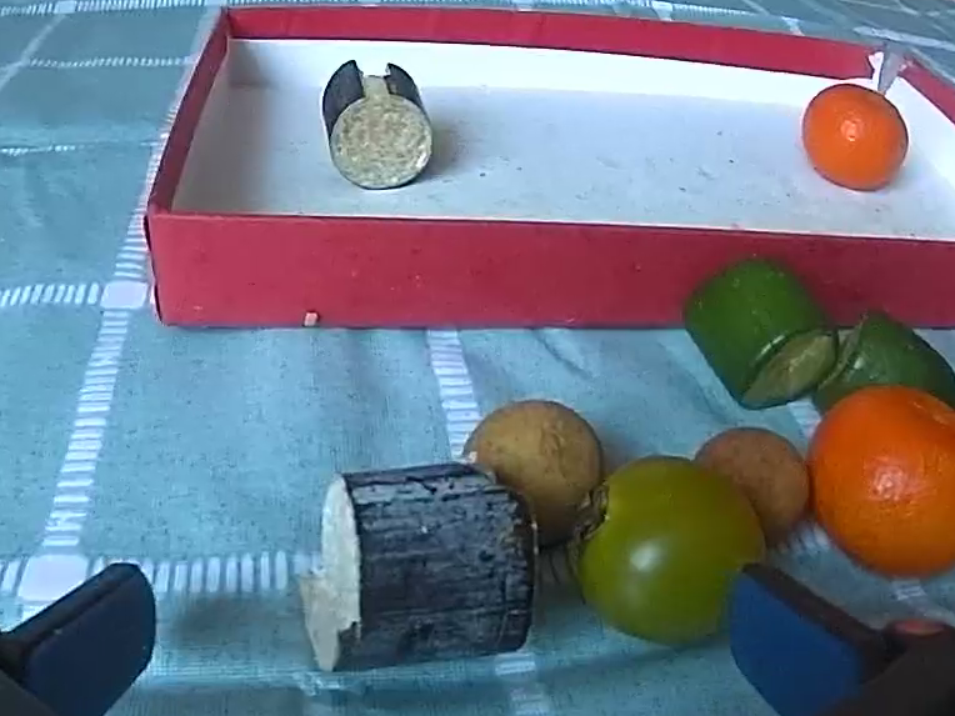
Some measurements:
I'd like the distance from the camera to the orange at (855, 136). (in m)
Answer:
About 0.329 meters.
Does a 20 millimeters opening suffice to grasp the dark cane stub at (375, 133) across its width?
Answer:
No.
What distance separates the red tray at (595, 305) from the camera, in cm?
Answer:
About 24.6 centimeters.
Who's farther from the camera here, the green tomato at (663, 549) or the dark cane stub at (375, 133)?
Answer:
The dark cane stub.
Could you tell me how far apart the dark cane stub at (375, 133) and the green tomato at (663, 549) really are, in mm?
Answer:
About 185 millimeters.
